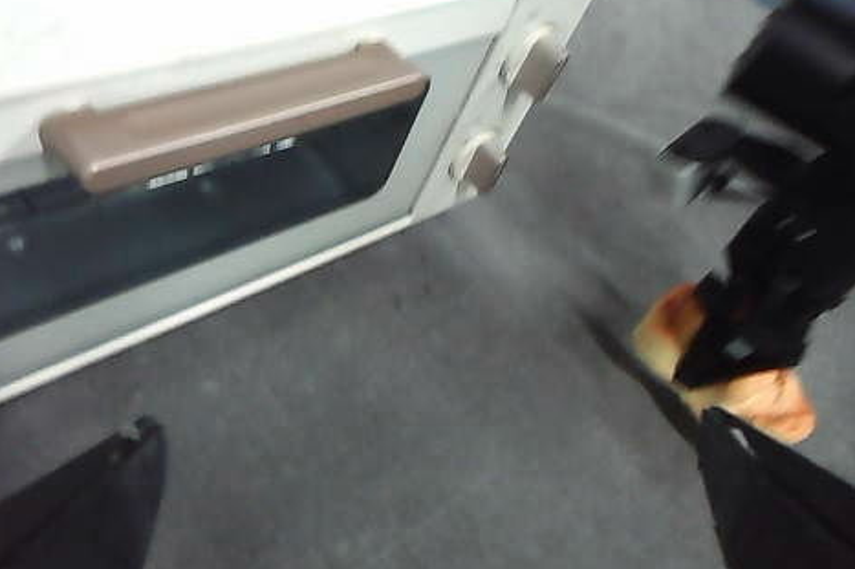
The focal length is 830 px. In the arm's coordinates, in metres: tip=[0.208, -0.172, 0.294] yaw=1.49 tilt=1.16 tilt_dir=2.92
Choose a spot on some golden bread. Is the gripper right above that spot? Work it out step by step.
Golden bread: pixel (758, 394)
Spot straight below the gripper: below the picture
Offset right in the picture ≈ 0.247 m
Offset up in the picture ≈ 0.193 m
Picture right, in the arm's axes = (cos(yaw), sin(yaw)) = (cos(1.49), sin(1.49)) = (0.081, 0.997)
Picture up, in the arm's axes = (-sin(yaw), cos(yaw)) = (-0.997, 0.081)
Move = offset right × picture right + offset up × picture up = 0.247 × (0.081, 0.997) + 0.193 × (-0.997, 0.081) = (-0.172, 0.262) m
Target = tip + move = (0.208, -0.172) + (-0.172, 0.262) = (0.036, 0.090) m
Distance to move = √((-0.172)² + 0.262²) = 0.313 m
Lined up (within 0.02 m)? 0.313 ≥ 0.02, so no
